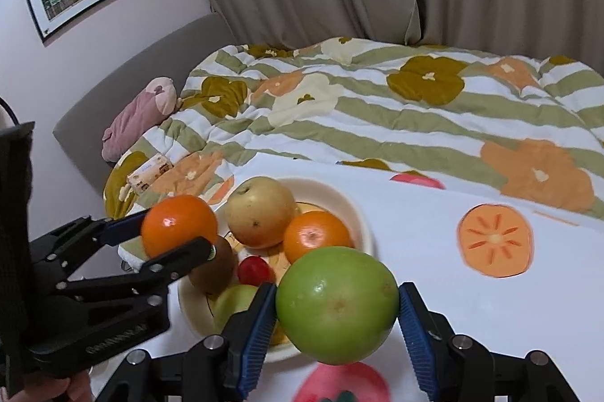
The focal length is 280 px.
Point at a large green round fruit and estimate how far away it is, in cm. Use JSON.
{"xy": [338, 297], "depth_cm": 9.6}
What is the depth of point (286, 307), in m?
0.10
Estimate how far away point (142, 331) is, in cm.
9.9
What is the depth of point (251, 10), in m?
1.10
